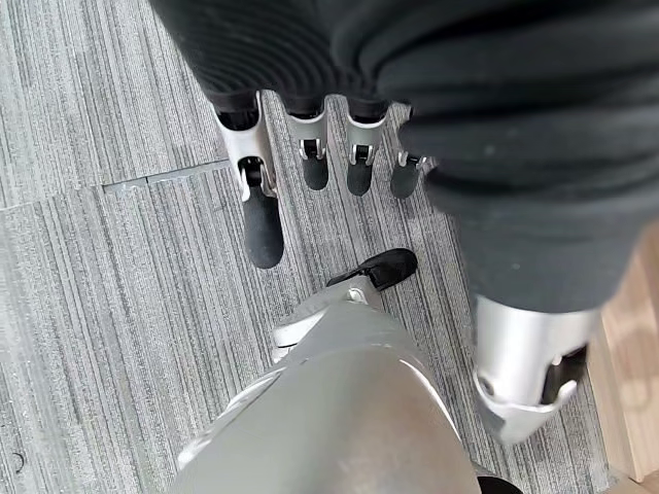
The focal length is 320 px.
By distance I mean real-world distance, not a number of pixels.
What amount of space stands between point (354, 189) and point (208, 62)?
132 mm

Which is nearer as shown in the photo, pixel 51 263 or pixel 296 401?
pixel 296 401

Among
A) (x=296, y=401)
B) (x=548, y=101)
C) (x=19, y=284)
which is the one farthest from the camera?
(x=19, y=284)

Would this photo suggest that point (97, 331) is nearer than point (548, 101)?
No

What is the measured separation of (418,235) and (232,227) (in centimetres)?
36.0

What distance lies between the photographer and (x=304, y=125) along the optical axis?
0.151 metres

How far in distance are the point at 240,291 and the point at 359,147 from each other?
50.5 centimetres

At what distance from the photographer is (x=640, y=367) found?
600 millimetres

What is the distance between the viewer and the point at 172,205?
61.1 centimetres

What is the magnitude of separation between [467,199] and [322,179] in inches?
5.78

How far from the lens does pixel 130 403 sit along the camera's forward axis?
0.602 meters

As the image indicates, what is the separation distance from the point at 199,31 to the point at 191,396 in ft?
2.185

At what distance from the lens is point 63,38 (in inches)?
23.64

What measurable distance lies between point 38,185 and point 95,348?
317 mm

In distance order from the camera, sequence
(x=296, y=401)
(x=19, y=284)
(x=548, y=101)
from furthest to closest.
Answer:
1. (x=19, y=284)
2. (x=296, y=401)
3. (x=548, y=101)

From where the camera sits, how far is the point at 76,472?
0.594 metres

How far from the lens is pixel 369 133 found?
0.499ft

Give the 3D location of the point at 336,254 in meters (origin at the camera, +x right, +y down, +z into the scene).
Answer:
(0.000, -0.018, 0.626)

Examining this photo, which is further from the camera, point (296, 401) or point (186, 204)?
point (186, 204)

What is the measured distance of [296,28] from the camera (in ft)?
0.204

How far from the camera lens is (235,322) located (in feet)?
2.017

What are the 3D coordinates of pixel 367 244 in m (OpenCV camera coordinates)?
(0.061, -0.038, 0.630)

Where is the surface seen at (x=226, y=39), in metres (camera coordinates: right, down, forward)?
(-0.022, -0.046, 0.067)
